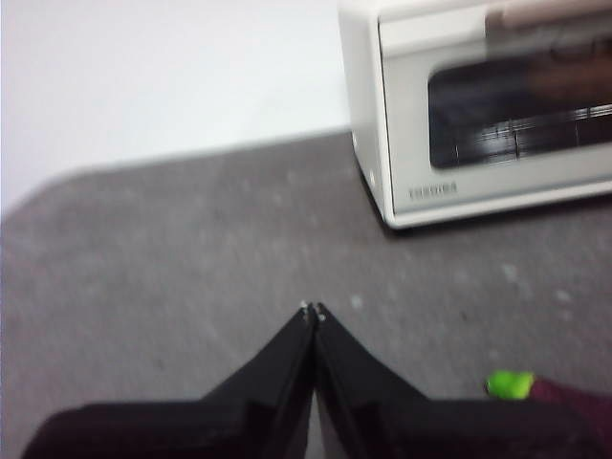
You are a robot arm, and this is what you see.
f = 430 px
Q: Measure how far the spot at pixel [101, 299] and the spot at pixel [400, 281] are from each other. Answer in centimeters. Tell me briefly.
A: The spot at pixel [101, 299] and the spot at pixel [400, 281] sit about 27.1cm from each other.
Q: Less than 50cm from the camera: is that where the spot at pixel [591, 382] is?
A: yes
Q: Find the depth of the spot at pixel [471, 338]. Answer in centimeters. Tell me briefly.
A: In camera coordinates, the spot at pixel [471, 338] has a depth of 29.2cm.
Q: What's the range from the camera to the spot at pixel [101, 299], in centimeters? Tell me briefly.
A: In camera coordinates, the spot at pixel [101, 299] has a depth of 40.3cm.
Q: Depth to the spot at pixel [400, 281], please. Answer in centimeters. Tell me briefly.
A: In camera coordinates, the spot at pixel [400, 281] has a depth of 35.6cm.
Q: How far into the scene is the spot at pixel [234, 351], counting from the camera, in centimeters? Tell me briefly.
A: Relative to the camera, the spot at pixel [234, 351] sits at a depth of 31.7cm.
